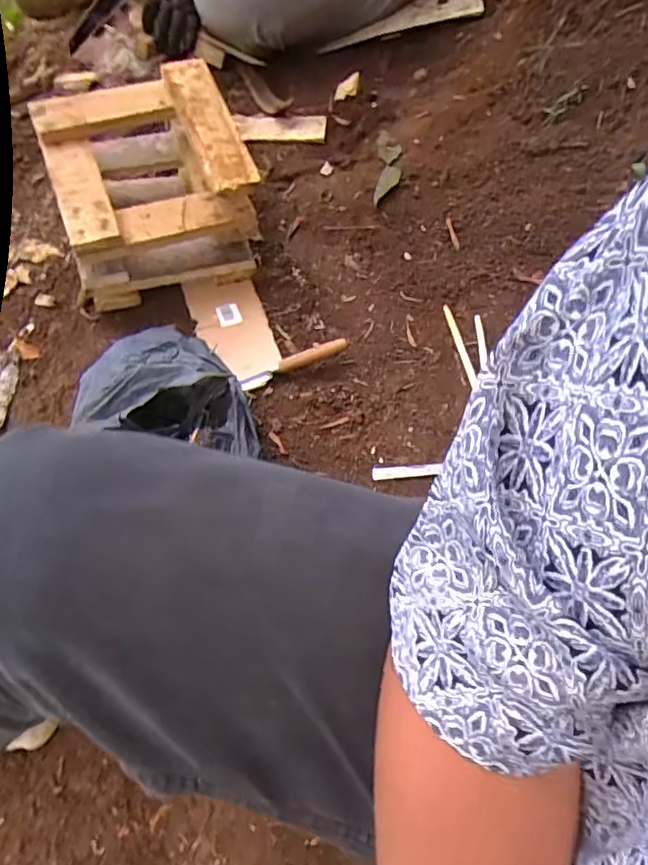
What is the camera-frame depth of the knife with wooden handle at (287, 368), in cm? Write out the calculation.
Opposite edges: (241, 387), (347, 340)
Actual size parallel to the image plane: about 15.3 cm
Size in pixels = sqrt((347 - 241)^2 + (387 - 340)^2) = 116 px
Focal length: about 560 px
Depth = focal length * actual size / size in pixels = 560 * 15.3 / 116 = 73.9 cm
